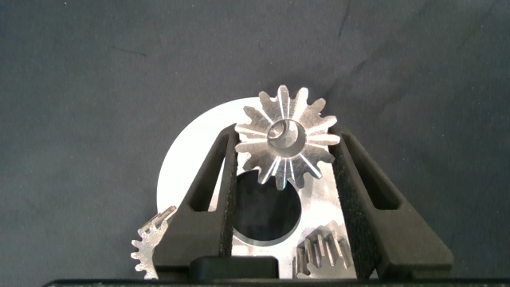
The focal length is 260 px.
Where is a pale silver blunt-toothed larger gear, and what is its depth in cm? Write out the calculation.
Pixel: (285, 138)
Endpoints: (240, 139), (336, 135)
Span in pixels = √((336 - 240)² + (139 - 135)²) = 96 px
True span ≈ 3.8 cm
Depth = focal length × true span / span in pixels = 260 × 3.8 / 96 = 10.3 cm
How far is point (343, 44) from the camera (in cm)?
15.1
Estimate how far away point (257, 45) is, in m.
0.157
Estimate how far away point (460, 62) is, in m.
0.146
